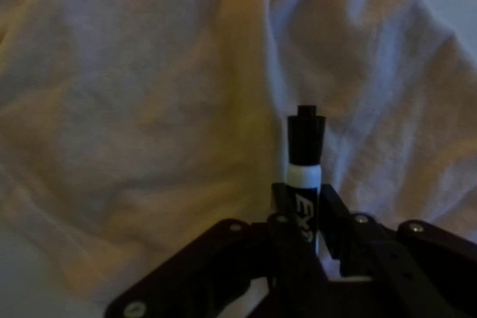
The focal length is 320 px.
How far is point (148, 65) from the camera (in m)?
0.174
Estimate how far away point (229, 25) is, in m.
0.166
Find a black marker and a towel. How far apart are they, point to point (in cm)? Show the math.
Black marker: at (306, 124), depth ≈ 14.4 cm
Towel: at (125, 108), depth ≈ 18.0 cm
Offset across the image ≈ 9.4 cm
Depth offset = 18.0 − 14.4 = 3.6 cm
Total distance = √(offset across the image² + depth offset²) = √(9.4² + 3.6²) = 10.1 cm
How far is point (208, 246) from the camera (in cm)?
10.8
